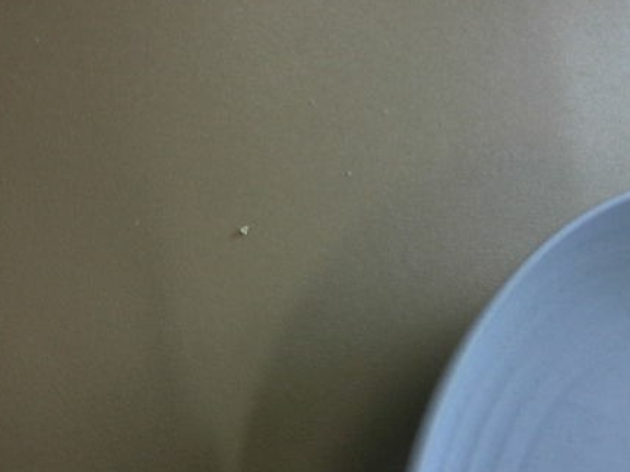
Query: Estimate, in the real 3D scene, the distance from the point at column 619, row 256 to the point at column 376, row 446. (in m) No need to be exact.
Result: 0.09 m
Query: At what distance from the camera does the point at column 547, row 392 appear in m? No need to be exact.
Result: 0.20 m
Query: In terms of depth, which comes first from the camera: the point at column 114, row 404 or the point at column 465, row 301?
Result: the point at column 114, row 404
Query: distance from camera to the point at column 325, row 418 in m? No need to be exact.
Result: 0.18 m
Query: Distance of the point at column 376, row 446 from the lens in m? No need to be exact.
Result: 0.18 m
